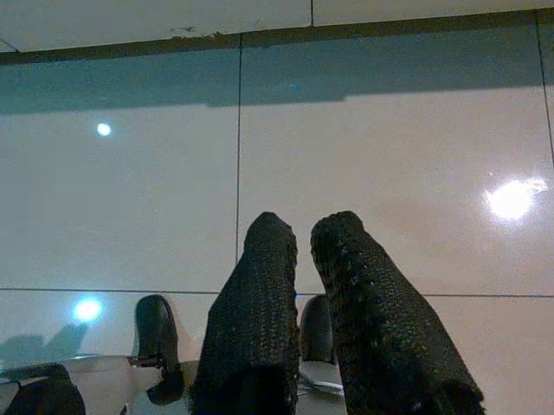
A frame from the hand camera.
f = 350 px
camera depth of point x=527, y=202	23.0 inches.
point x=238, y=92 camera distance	26.0 inches.
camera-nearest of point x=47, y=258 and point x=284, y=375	Point x=284, y=375.
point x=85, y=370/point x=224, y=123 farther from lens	Point x=224, y=123.
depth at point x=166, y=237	25.3 inches.
